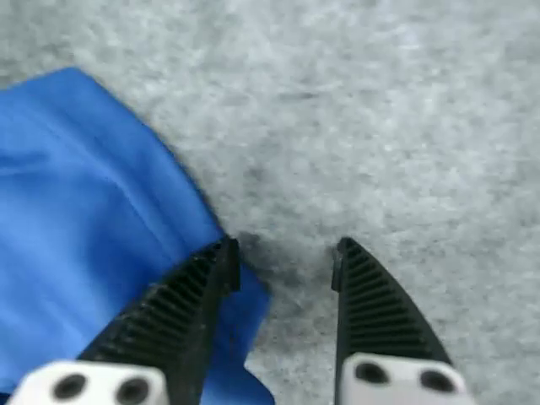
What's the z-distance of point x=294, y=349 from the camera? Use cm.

15.3 centimeters

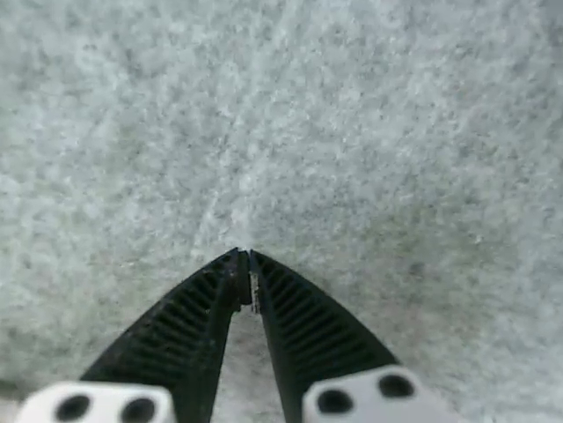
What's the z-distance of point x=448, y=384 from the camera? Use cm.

16.6 centimeters

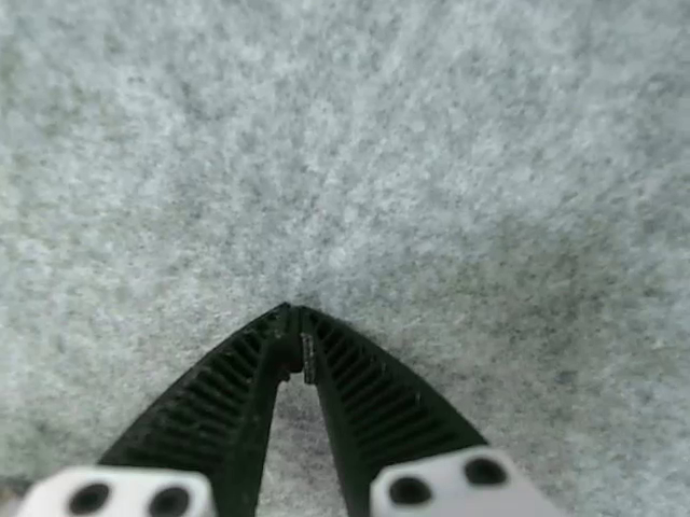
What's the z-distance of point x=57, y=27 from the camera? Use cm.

9.3 centimeters

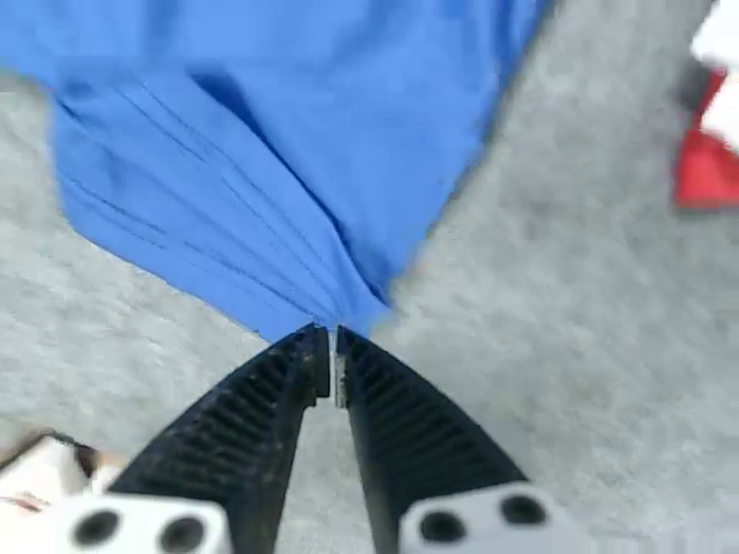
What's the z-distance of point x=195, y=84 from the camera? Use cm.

16.9 centimeters

